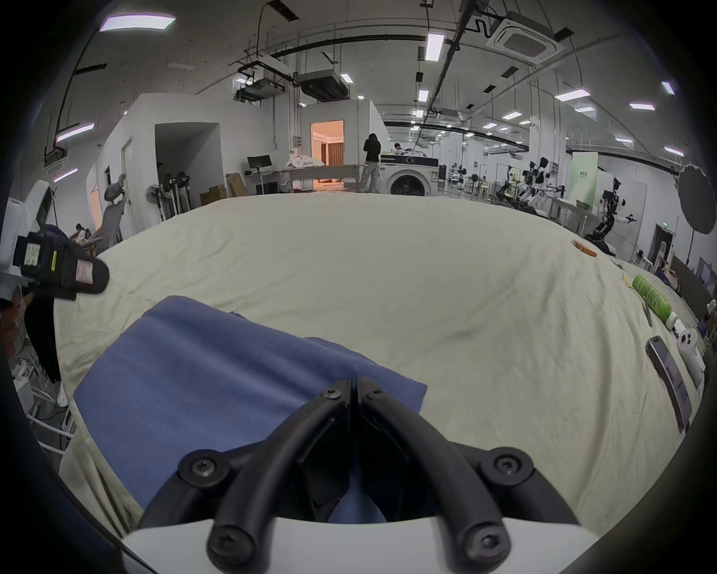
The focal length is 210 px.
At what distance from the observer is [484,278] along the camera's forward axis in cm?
24.8

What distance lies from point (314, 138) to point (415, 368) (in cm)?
809.5

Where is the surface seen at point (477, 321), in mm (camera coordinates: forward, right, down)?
(181, 113, 33)

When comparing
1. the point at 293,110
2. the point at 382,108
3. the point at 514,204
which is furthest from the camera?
the point at 382,108

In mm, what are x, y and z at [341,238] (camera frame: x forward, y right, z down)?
(366, -30, -87)

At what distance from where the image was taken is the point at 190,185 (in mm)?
4465

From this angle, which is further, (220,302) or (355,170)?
(355,170)

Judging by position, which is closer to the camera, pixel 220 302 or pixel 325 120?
pixel 220 302

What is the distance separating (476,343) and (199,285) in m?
0.330

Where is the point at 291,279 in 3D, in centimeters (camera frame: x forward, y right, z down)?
(24.5, -8.1, -0.9)

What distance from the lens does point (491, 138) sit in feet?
18.527

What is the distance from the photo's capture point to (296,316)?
0.622 feet

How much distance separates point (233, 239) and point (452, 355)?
43.3 cm

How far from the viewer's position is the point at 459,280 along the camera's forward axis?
24.3 centimetres

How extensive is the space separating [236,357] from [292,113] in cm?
766.1

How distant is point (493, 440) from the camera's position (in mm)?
93

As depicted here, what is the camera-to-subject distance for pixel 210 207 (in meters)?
0.874

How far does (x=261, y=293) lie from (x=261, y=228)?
289 millimetres

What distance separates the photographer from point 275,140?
17.623 ft

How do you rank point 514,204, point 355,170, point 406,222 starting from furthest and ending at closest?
point 514,204 → point 355,170 → point 406,222

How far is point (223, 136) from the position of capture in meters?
3.792

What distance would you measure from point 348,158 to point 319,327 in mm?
7322

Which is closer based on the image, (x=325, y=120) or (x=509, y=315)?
(x=509, y=315)
